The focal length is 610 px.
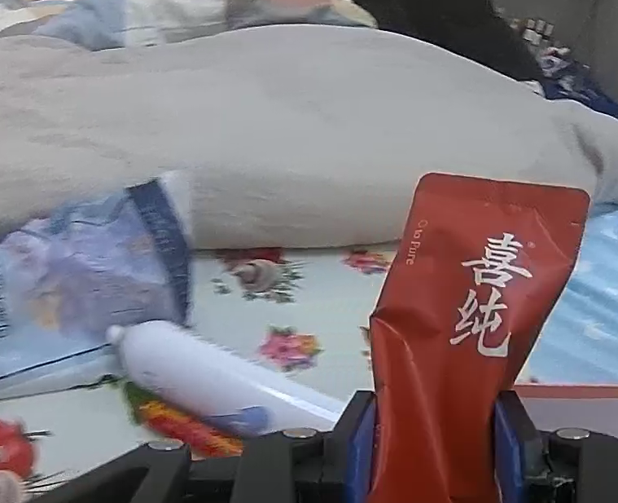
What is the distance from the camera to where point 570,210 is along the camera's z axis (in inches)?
6.62

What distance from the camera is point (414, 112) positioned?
0.825 m

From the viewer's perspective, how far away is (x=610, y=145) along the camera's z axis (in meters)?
0.888

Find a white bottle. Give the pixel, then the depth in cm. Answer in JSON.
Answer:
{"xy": [211, 380], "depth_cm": 45.6}

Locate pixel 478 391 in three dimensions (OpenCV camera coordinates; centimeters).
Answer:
(4.1, 3.5, 14.4)

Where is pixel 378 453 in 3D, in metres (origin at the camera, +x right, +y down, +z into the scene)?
(0.015, 0.047, 0.138)

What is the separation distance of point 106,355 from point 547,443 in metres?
0.452

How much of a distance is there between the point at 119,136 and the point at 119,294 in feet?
0.786

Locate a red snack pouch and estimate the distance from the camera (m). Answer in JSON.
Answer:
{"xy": [471, 339], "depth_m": 0.152}

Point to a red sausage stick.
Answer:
[178, 429]

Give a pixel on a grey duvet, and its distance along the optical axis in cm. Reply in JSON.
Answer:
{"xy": [154, 127], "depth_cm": 68.3}

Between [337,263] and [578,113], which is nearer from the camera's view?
[337,263]

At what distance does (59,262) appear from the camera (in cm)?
48.0

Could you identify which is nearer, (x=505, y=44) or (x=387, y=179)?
(x=387, y=179)

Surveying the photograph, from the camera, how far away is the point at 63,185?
0.571 metres

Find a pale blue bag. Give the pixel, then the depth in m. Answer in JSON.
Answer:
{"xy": [72, 298], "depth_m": 0.489}

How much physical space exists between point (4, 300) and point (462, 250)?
0.414 metres

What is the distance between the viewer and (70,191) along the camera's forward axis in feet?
1.854

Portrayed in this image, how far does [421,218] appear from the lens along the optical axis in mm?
183

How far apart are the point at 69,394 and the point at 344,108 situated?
0.511 m

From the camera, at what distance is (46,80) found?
0.754m

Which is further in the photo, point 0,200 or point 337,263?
point 337,263
